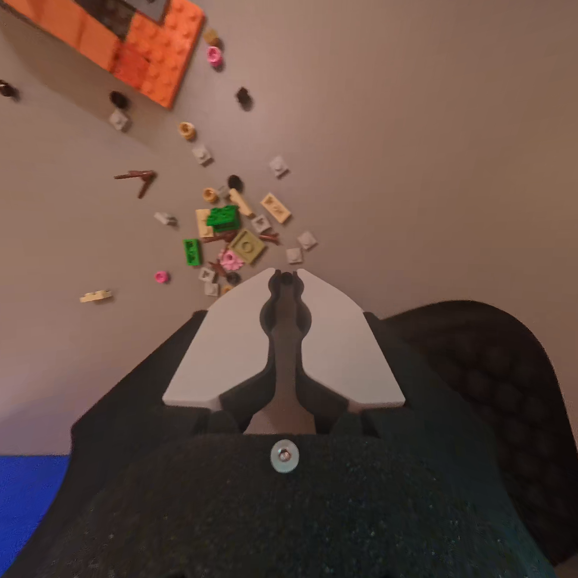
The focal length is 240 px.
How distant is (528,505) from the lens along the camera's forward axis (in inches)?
5.41

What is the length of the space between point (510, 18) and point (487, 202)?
0.079m

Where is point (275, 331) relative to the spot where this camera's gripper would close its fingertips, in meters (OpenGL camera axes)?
(-0.007, -0.036, -0.012)

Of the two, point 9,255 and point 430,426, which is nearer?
point 430,426

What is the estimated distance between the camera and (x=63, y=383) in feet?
0.604

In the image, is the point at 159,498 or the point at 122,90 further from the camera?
the point at 122,90

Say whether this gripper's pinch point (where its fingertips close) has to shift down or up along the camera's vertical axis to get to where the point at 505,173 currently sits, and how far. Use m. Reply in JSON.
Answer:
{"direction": "up", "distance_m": 0.049}

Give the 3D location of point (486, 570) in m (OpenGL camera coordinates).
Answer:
(0.030, -0.043, -0.037)

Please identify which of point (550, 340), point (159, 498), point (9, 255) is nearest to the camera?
point (159, 498)

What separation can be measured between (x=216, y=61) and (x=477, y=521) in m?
0.189

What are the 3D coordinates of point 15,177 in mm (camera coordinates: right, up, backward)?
(-174, 71, -155)

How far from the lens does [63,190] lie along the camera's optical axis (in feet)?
0.502

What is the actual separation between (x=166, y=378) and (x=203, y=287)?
0.307ft

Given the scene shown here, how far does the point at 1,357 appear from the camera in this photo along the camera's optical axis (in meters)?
0.185

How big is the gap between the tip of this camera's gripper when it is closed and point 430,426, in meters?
0.101

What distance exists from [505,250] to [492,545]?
0.453 feet

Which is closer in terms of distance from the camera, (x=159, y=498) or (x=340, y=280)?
(x=159, y=498)

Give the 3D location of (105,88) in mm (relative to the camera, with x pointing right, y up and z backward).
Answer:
(-104, 113, -137)

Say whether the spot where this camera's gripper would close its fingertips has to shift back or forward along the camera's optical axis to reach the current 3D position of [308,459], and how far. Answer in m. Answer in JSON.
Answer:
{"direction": "back", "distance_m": 0.095}

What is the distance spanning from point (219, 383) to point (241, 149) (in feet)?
0.409

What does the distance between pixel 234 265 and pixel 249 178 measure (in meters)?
0.051

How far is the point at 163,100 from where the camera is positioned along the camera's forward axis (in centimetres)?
13.0

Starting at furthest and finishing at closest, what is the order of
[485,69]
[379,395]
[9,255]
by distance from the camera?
[9,255] > [485,69] > [379,395]

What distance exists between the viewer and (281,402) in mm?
166

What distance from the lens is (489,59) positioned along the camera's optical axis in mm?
114

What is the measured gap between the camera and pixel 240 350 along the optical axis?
77mm

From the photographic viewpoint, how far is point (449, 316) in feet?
0.419
